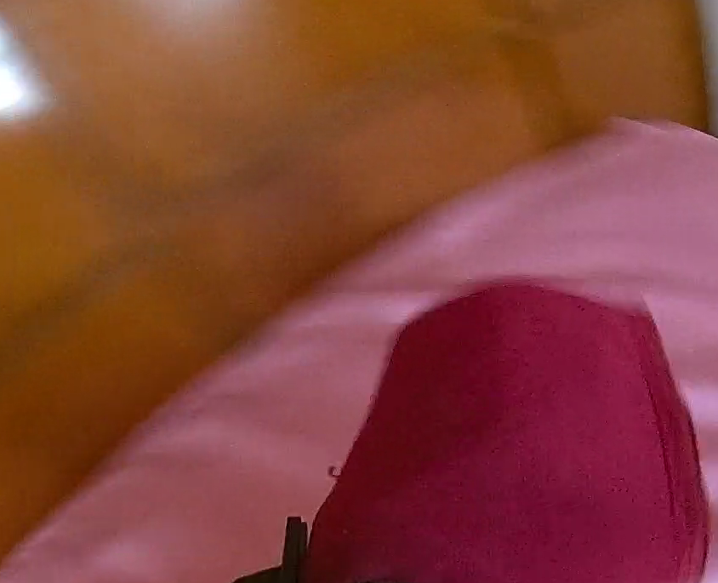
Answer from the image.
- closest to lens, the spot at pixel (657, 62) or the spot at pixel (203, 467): the spot at pixel (203, 467)
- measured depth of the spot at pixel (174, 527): 314 millimeters
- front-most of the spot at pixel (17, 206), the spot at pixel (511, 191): the spot at pixel (17, 206)
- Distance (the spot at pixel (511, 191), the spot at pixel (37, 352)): 444 millimeters
